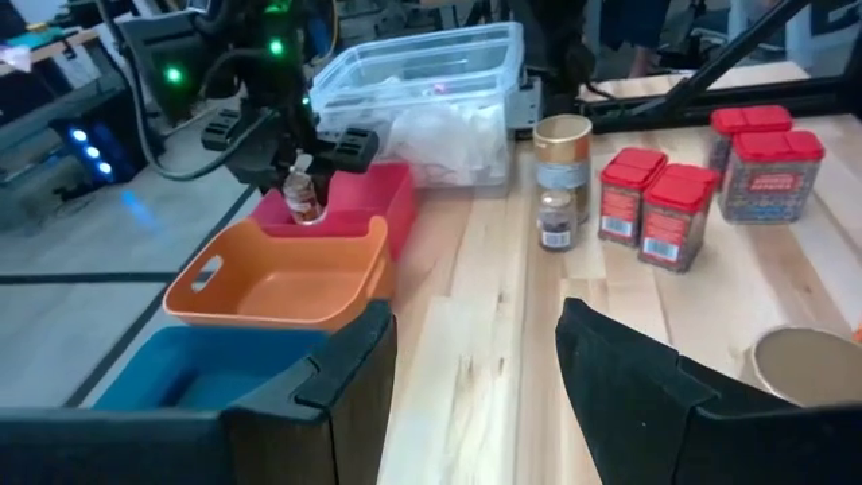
Along the approach direction, how far is the orange tray at pixel (x=288, y=282) past the fingertips?
=> Still 375 millimetres.
left/right distance from the fingertips to the orange tray at pixel (x=288, y=282)
=> Just about 184 millimetres to the left.
